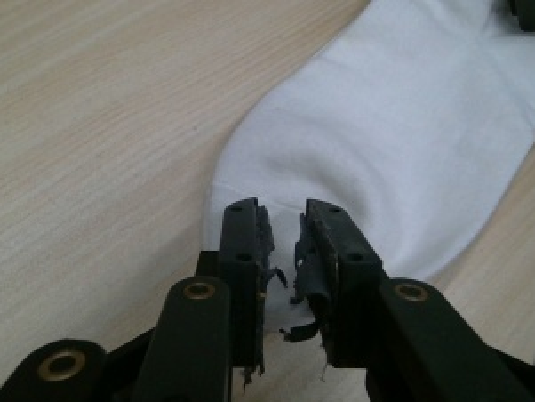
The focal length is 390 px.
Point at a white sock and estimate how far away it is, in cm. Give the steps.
Location: (391, 134)
Edge pixels: (300, 69), (488, 218)
Span in pixels = √((488 - 300)² + (218 - 69)²) = 240 px
True span ≈ 8.2 cm
Distance from the camera = focal length × true span / span in pixels = 390 × 8.2 / 240 = 13.3 cm
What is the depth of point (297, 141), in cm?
11.5
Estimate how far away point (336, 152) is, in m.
0.116
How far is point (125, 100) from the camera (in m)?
0.131
